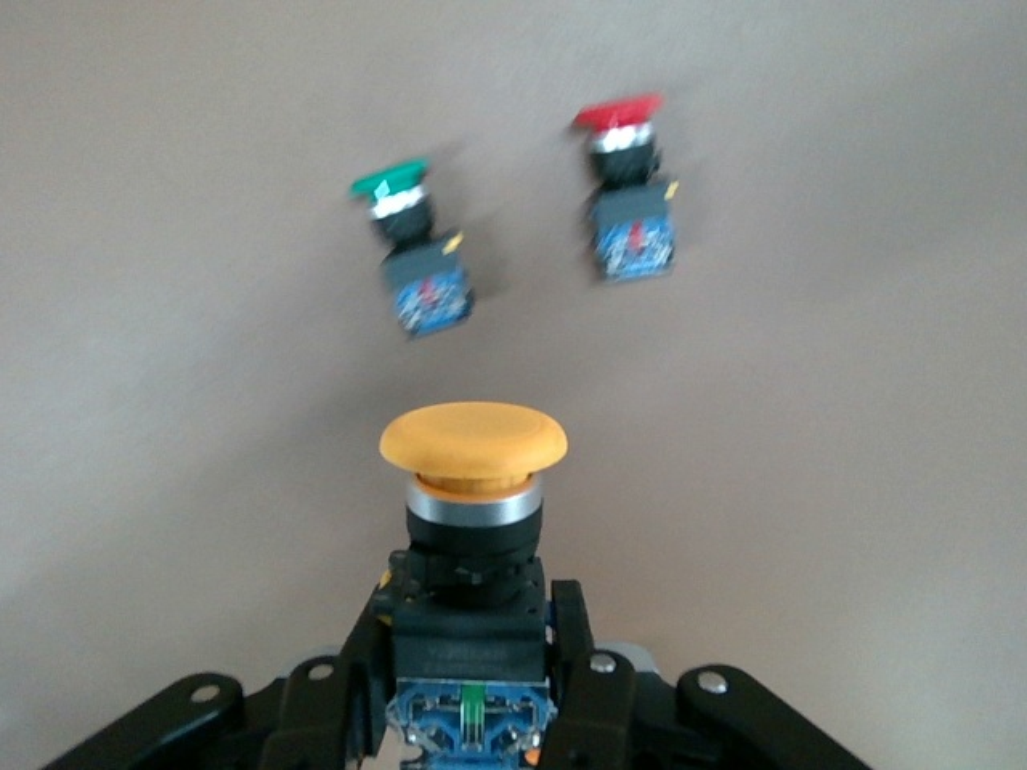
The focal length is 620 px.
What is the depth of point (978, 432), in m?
0.35
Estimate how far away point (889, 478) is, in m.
0.36
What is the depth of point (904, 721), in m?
0.42
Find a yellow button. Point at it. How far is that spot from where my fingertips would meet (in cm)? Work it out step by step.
Where the fingertips would meet: pixel (476, 613), depth ~ 16.4 cm
Yellow button: pixel (466, 448), depth ~ 12.7 cm
Ahead = object depth - fingertip depth = 12.7 - 16.4 = -3.7 cm
Right of the fingertips ~ 0.0 cm
Down from the fingertips ~ -4.7 cm
Straight-line distance = sqrt(ahead**2 + right**2 + down**2) = sqrt((-3.7)**2 + 0.0**2 + (-4.7)**2) = 6.0 cm
